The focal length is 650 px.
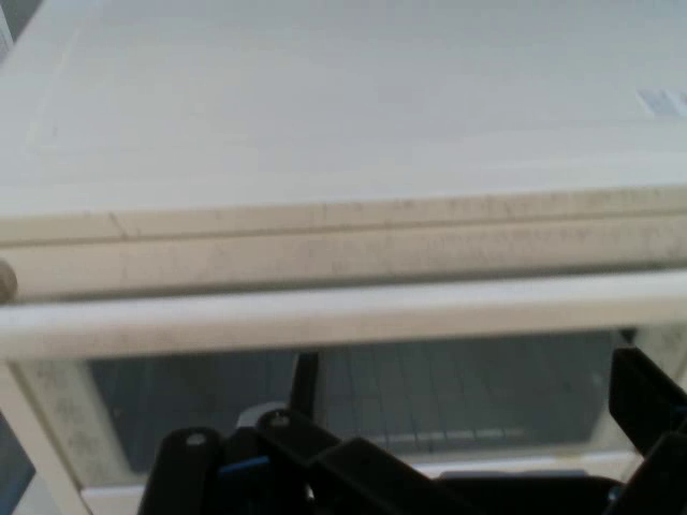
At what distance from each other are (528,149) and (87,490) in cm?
36.7

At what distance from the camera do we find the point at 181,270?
329mm

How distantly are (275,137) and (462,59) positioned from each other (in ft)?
0.480

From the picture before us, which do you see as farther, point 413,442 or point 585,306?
point 413,442

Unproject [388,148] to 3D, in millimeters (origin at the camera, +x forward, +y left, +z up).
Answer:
(346, -23, 58)

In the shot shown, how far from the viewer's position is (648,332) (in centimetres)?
38.5

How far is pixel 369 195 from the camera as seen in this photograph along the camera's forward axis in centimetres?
31.7

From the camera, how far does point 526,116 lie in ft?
1.211

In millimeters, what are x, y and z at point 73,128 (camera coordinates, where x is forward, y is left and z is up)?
(360, 149, 71)

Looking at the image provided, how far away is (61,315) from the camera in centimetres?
28.2

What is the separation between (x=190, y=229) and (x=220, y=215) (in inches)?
0.66

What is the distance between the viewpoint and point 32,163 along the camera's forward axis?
13.19 inches

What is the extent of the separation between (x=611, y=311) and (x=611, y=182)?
2.56 inches

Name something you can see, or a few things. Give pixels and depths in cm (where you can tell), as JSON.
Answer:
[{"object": "handle", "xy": [344, 314], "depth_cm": 30.0}, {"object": "glass door", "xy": [429, 397]}]

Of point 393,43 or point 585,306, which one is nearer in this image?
point 585,306

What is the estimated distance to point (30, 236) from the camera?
1.025 ft

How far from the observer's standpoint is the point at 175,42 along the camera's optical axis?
0.441m

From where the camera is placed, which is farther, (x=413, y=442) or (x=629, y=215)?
(x=413, y=442)
